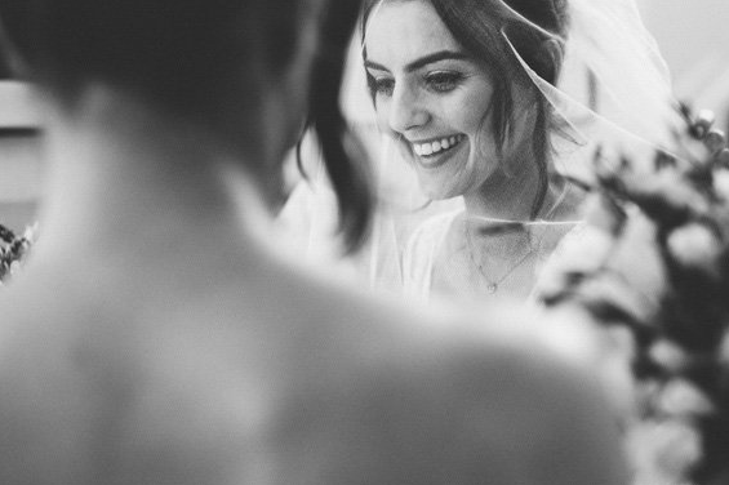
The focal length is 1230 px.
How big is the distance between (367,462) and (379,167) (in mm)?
1328

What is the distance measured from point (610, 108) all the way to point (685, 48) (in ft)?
2.62

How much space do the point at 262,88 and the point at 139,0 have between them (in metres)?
0.06

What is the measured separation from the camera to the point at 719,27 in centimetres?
239

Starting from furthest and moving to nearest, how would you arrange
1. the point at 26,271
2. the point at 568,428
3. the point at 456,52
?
the point at 456,52, the point at 26,271, the point at 568,428

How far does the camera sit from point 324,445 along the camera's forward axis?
1.65 ft

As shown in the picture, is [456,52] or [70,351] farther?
[456,52]

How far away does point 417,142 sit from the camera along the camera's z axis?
167 centimetres

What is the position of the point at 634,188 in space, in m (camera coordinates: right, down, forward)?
(0.17, -0.03, 0.78)

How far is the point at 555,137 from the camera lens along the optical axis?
168cm

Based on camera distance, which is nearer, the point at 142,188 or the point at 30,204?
the point at 142,188

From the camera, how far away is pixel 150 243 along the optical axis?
0.55 m

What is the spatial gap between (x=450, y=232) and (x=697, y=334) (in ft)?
3.45

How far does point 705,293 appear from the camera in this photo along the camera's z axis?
2.39 feet

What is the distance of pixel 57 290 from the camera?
553 mm

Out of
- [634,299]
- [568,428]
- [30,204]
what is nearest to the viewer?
[568,428]

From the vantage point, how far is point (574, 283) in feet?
2.46

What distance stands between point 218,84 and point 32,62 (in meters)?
0.09

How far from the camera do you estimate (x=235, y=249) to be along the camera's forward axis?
54 centimetres

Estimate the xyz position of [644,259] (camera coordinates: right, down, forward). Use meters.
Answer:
(0.17, 0.01, 0.74)

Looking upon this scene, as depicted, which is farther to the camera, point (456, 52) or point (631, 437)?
point (456, 52)

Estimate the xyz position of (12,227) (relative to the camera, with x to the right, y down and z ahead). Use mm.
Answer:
(-577, -24, 2042)

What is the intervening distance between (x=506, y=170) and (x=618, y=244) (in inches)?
37.0
